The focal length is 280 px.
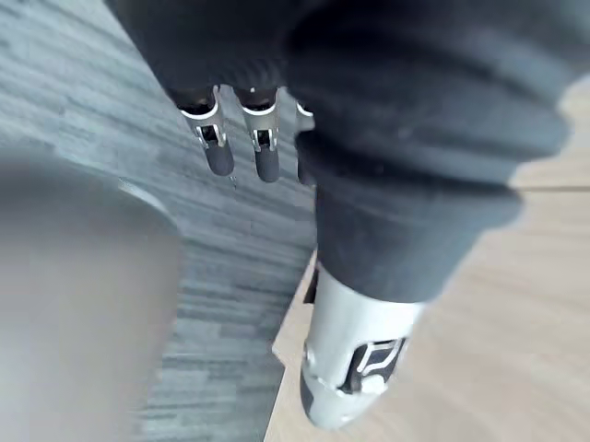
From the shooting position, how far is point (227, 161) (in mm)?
173

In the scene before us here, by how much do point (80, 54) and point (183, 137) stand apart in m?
0.202

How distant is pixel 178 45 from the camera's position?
64mm

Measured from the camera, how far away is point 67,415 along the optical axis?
11.2cm

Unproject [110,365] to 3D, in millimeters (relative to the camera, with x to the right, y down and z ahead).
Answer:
(-92, 65, 134)

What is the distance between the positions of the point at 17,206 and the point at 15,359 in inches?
2.21

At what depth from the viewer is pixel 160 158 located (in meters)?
0.565

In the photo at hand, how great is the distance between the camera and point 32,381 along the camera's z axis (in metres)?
0.098

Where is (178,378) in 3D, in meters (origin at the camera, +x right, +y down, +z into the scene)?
(-0.286, 0.342, 0.639)

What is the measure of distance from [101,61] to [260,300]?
0.590 m

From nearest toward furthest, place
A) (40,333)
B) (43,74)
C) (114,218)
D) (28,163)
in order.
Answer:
(40,333) < (28,163) < (114,218) < (43,74)

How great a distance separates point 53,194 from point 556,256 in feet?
1.539

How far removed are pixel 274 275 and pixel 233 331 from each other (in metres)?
0.169

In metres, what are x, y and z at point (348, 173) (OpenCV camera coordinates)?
(0.008, -0.010, 0.053)

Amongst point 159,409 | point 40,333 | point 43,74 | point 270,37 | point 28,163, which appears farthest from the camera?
point 159,409

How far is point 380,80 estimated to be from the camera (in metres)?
0.042

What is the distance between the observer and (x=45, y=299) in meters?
0.106

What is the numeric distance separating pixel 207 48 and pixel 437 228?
0.061 m

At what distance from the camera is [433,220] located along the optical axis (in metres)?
0.050

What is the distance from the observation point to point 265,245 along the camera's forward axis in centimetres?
71.5

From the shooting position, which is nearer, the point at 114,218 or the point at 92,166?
the point at 114,218

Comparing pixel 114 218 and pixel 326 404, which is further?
pixel 114 218

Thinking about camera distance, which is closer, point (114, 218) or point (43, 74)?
point (114, 218)
